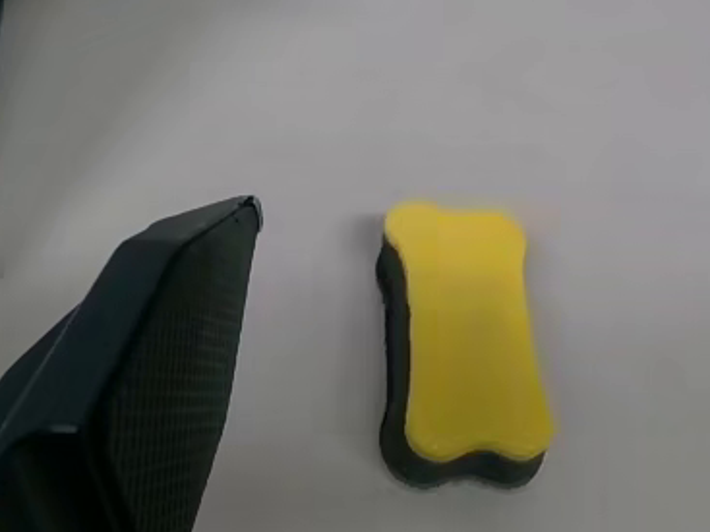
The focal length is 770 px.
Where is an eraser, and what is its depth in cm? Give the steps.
Position in the image: (467, 343)
Opposite edges: (461, 210), (467, 479)
Size in pixels = √((467 - 461)² + (479 - 210)²) = 269 px
Physical size ≈ 6.9 cm
Distance = focal length × physical size / size in pixels = 770 × 6.9 / 269 = 19.8 cm
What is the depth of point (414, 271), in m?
0.193
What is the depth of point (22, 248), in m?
0.195
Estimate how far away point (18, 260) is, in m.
0.192
